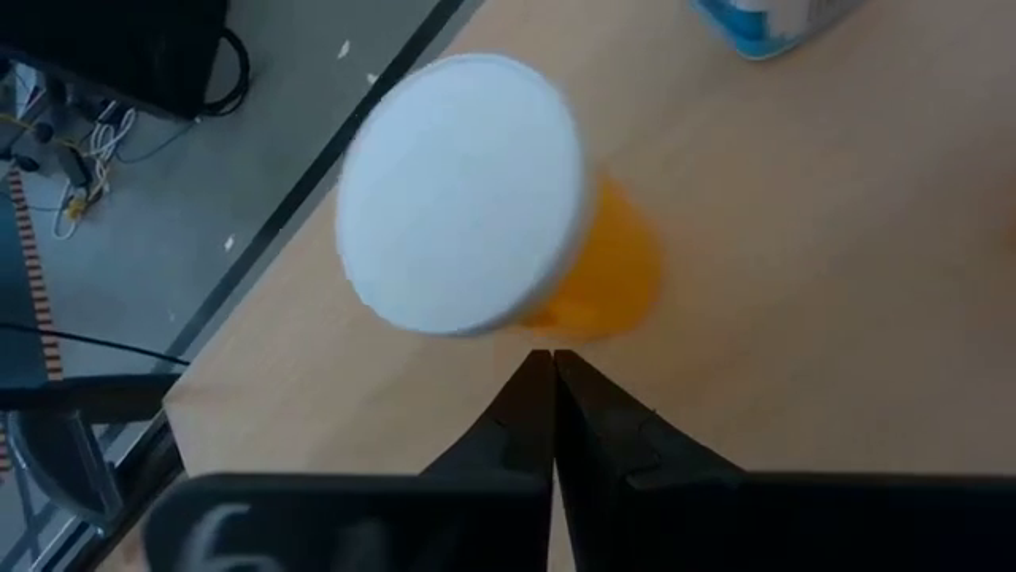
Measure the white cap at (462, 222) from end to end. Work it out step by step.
Physical size ≈ 4.1 cm
Opposite edges: (462, 54), (462, 334)
Apparent size = 334 − 54 = 280 px
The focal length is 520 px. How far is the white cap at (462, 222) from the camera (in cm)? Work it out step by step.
Distance = focal length × physical size ÷ apparent size = 520 × 4.1 ÷ 280 = 7.6 cm
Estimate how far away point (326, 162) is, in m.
1.435
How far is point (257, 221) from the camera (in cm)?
153.6
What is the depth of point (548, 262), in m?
0.066
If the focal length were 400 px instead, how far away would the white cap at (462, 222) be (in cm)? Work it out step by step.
Distance = focal length × physical size ÷ apparent size = 400 × 4.1 ÷ 280 = 5.9 cm
